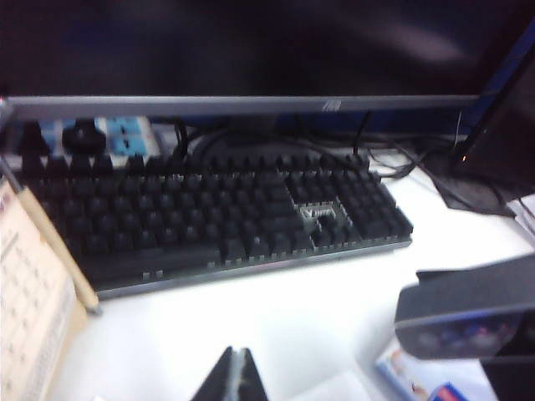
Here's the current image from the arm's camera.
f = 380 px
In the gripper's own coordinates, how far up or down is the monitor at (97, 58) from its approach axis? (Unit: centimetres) up by 4.2
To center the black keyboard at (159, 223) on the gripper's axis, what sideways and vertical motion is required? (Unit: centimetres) left by 9.4 and down by 9.9
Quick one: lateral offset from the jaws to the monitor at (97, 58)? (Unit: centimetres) left by 10.3
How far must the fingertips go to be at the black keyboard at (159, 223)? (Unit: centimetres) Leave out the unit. 25.7
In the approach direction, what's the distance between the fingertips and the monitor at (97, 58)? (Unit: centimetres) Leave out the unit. 18.7
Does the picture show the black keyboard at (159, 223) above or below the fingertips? above
